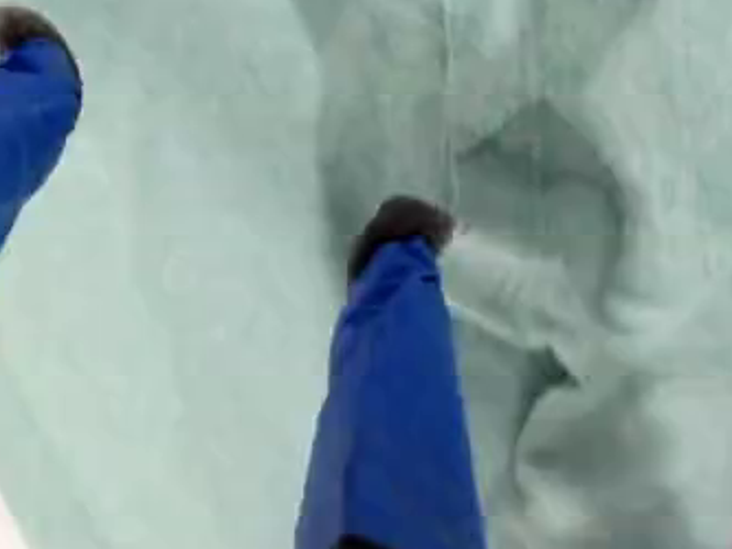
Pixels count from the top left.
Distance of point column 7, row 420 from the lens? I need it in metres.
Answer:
Roughly 0.341m from the viewpoint.
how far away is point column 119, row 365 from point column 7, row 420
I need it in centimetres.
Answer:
Approximately 5.9cm.
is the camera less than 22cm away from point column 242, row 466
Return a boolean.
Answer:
False
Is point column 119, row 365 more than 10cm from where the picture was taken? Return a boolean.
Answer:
True
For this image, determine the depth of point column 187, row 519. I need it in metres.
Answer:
0.313m.
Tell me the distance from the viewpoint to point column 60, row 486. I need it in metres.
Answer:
It's 0.340m away.
